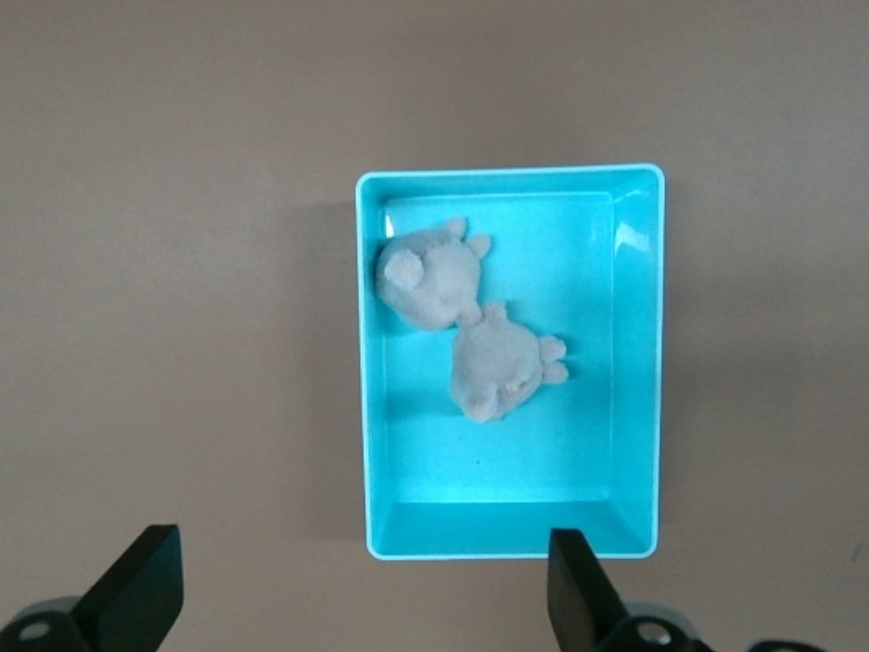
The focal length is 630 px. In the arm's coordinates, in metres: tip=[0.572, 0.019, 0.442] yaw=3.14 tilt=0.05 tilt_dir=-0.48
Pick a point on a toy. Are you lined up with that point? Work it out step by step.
Toy: pixel (428, 269)
Spot straight below the gripper: (414, 362)
Error right in the image ≈ 0.017 m
Error up in the image ≈ 0.087 m
Image right, in the arm's axes = (cos(yaw), sin(yaw)) = (cos(3.14), sin(3.14)) = (-1.000, 0.002)
Image up, in the arm's axes = (-sin(yaw), cos(yaw)) = (-0.002, -1.000)
Move = error right × image right + error up × image up = 0.017 × (-1.000, 0.002) + 0.087 × (-0.002, -1.000) = (-0.017, -0.087) m
New position = tip + move = (0.572, 0.019) + (-0.017, -0.087) = (0.555, -0.068) m
Length of the move = √((-0.017)² + (-0.087)²) = 0.089 m
Lined up (within 0.02 m)? 0.089 ≥ 0.02, so no
